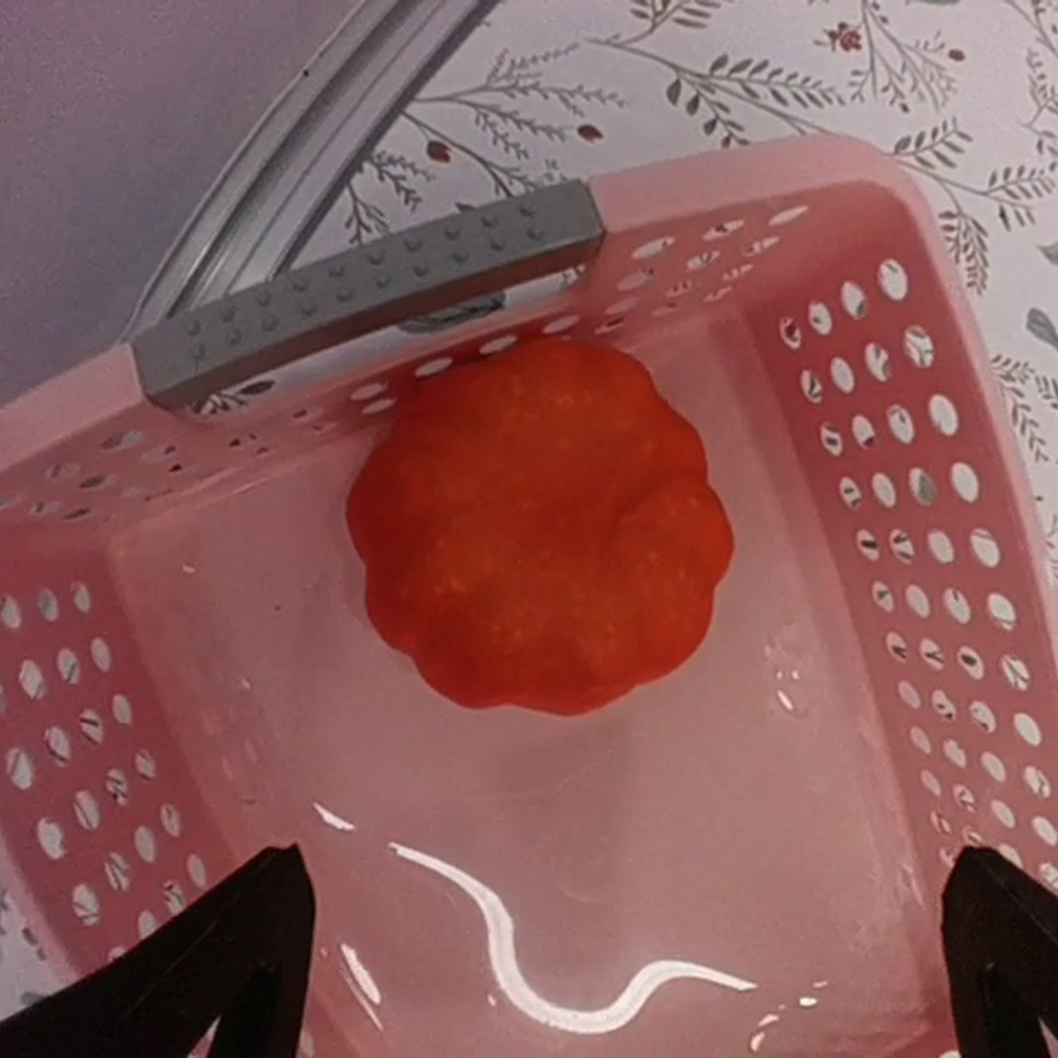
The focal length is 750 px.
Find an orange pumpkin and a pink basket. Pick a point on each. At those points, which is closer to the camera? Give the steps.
Orange pumpkin: at (541, 530), depth ≈ 13.4 cm
Pink basket: at (699, 869), depth ≈ 20.4 cm
Depths: 13.4 < 20.4
Closer: orange pumpkin
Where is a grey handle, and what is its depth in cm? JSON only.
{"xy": [452, 258], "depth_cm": 11.1}
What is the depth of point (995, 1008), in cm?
7.6
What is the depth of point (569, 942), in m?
0.196
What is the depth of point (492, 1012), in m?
0.190
